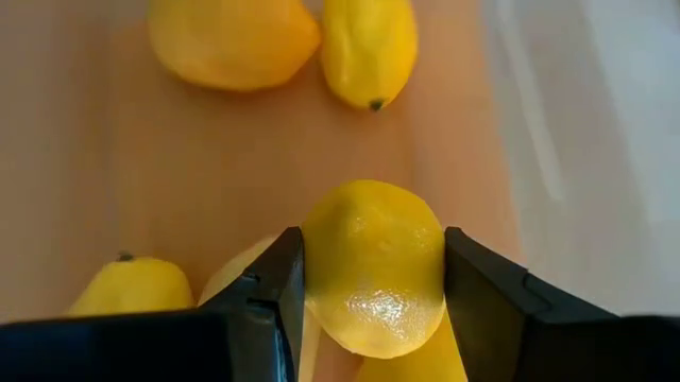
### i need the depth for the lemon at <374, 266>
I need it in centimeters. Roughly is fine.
Along the camera's viewing axis, the lemon at <374, 266> is 9 centimeters out.

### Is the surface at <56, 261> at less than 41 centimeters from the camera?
Yep

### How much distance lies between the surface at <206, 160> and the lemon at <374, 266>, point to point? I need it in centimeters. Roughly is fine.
Between the surface at <206, 160> and the lemon at <374, 266>, the distance is 13 centimeters.

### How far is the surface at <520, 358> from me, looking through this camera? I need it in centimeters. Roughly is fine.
The z-distance from the camera to the surface at <520, 358> is 6 centimeters.

